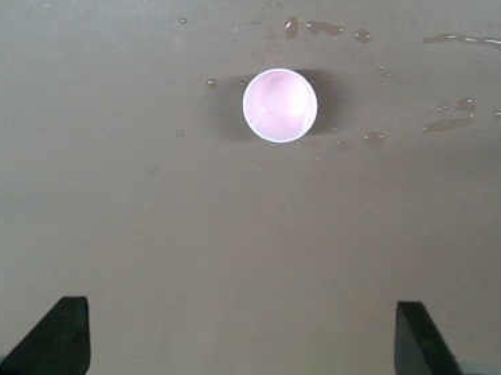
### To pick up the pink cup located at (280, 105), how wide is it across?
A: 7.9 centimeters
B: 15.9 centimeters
A

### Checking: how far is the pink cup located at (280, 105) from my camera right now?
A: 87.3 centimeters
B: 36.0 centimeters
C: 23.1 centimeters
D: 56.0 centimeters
D

